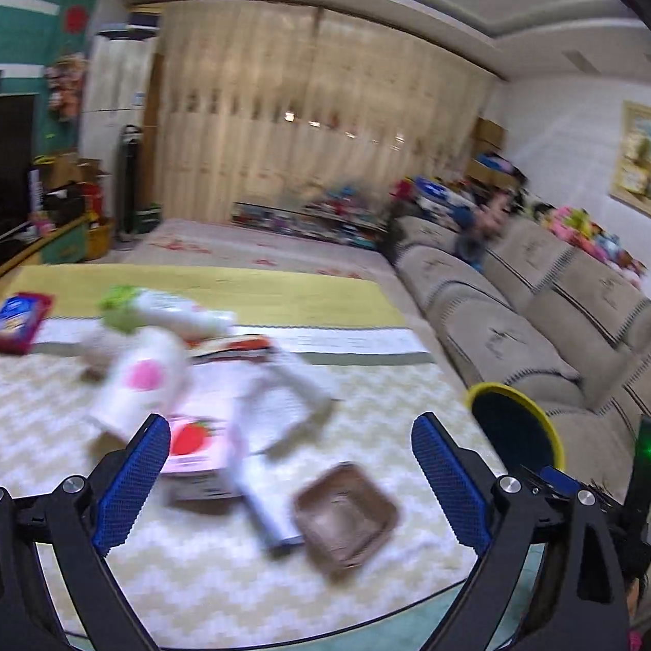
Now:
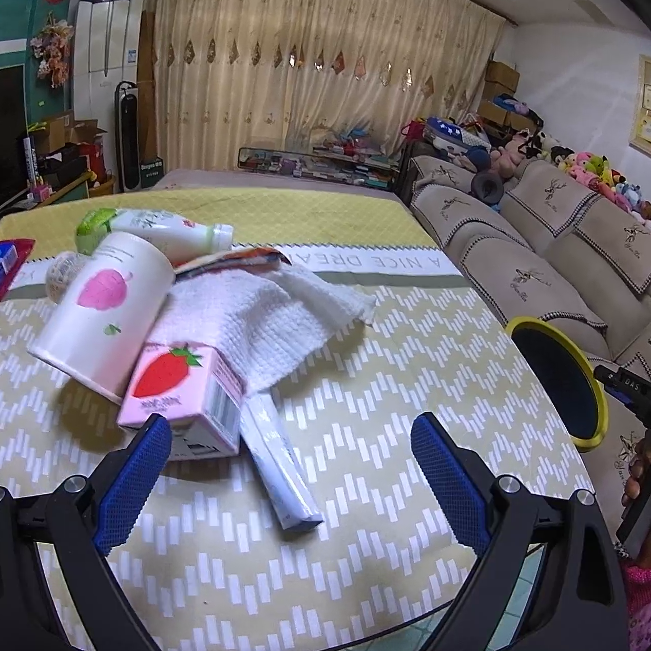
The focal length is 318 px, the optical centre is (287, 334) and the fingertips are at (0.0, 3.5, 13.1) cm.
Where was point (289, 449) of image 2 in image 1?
[276, 493]
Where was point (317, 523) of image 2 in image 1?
[298, 546]
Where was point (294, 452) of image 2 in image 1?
[280, 495]
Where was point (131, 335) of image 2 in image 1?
[162, 409]
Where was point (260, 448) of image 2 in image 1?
[254, 492]
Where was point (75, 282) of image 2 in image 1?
[119, 365]
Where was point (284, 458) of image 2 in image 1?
[272, 499]
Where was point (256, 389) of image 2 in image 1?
[252, 452]
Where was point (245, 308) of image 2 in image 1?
[247, 393]
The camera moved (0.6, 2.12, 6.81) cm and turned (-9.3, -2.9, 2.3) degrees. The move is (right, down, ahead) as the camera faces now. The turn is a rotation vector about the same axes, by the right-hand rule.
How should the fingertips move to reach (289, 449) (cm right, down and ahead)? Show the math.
Same point in image 1: (276, 493)
Lens distortion: too large to triangulate
Estimated depth ≈ 14.7 cm
Right of the camera ≈ 0.1 cm
Down from the camera ≈ 5.6 cm
From the fingertips = (right, down, depth) − fingertips = (0.1, 5.6, 14.7) − (0.0, 3.5, 13.1) = (0.1, 2.1, 1.6) cm
If I closed now, would that point be between the fingertips? no
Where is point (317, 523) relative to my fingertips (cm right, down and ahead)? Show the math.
Same point in image 1: (298, 546)
Lens distortion: too large to triangulate
Estimated depth ≈ 13.9 cm
Right of the camera ≈ 1.5 cm
Down from the camera ≈ 9.6 cm
From the fingertips = (right, down, depth) − fingertips = (1.5, 9.6, 13.9) − (0.0, 3.5, 13.1) = (1.5, 6.1, 0.8) cm
If I closed now, would that point be between the fingertips? no
